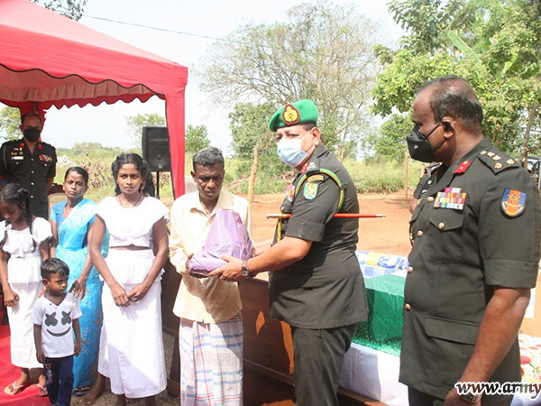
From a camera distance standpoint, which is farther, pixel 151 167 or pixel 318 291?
pixel 151 167

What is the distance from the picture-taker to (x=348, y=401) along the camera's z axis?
8.24 ft

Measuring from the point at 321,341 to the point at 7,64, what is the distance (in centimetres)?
355

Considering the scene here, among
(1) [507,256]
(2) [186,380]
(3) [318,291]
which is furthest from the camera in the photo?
(2) [186,380]

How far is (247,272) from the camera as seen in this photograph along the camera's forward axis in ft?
7.16

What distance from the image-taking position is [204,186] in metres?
2.54

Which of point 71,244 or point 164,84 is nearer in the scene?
point 71,244

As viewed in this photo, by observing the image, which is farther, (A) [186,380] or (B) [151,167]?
(B) [151,167]

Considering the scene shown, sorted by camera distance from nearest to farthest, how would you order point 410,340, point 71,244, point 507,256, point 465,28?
point 507,256, point 410,340, point 71,244, point 465,28

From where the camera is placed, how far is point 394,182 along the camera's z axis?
72.8 feet

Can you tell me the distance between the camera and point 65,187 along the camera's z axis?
3585 millimetres

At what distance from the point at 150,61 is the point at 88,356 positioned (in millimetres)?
2949

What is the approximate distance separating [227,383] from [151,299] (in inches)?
32.6

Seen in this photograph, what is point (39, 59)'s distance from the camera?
3980 mm

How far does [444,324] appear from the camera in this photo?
1572 millimetres

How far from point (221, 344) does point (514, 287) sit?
64.7 inches

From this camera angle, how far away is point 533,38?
9.98 meters

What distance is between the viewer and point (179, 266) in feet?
8.21

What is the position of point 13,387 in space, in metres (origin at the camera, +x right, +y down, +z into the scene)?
(-2.02, 1.44, 3.41)

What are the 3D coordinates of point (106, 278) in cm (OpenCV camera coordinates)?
(-109, 50, 293)

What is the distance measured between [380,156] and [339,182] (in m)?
28.2

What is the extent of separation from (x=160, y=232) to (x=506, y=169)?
227 centimetres

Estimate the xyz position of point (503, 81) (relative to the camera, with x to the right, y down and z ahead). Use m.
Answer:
(5.84, -3.04, 11.38)
